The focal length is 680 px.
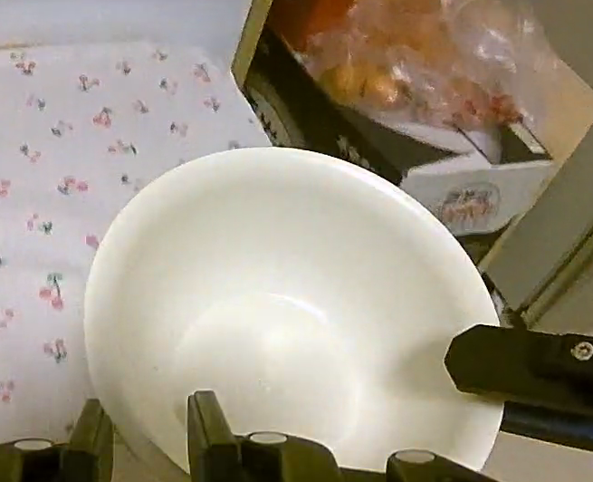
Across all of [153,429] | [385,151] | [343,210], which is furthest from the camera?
[385,151]

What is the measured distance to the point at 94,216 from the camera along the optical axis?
34.2 centimetres

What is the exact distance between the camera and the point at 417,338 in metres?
0.192

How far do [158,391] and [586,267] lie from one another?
68.9 centimetres

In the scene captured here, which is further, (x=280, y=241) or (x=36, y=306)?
(x=36, y=306)

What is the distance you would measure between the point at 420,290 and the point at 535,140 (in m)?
0.606

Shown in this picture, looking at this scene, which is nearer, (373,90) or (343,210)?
(343,210)

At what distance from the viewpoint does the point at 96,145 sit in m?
0.381

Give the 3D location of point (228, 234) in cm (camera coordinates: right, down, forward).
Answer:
(-2.0, -0.2, 19.3)

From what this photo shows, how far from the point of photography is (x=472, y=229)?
74.7 cm

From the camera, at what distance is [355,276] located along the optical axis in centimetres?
20.1

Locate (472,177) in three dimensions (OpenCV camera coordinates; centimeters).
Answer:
(17.8, -6.3, 65.8)

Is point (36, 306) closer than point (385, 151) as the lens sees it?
Yes

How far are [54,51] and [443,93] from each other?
364 mm

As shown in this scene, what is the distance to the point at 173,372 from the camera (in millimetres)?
181

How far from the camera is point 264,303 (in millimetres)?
201

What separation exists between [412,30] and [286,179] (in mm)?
487

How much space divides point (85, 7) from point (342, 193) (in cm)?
32.5

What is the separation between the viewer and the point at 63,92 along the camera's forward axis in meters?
0.401

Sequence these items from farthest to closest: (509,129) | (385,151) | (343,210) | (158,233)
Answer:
(509,129)
(385,151)
(343,210)
(158,233)

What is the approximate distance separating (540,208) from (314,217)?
659 millimetres

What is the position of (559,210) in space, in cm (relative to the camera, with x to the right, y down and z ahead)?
(32.0, -3.7, 76.6)

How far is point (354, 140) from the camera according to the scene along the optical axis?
0.636 m
